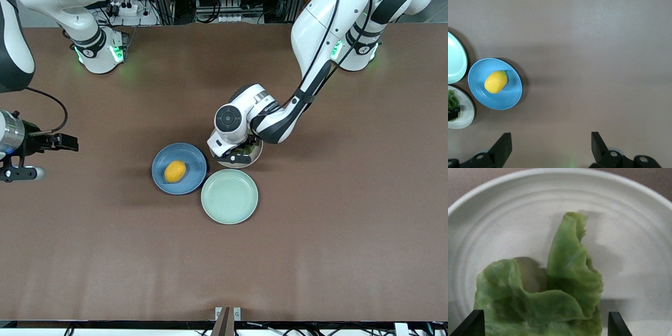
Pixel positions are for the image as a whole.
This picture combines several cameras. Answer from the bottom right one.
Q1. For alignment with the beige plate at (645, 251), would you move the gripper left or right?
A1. For the beige plate at (645, 251), it's right.

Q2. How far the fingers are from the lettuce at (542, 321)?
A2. It's 2.0 cm.

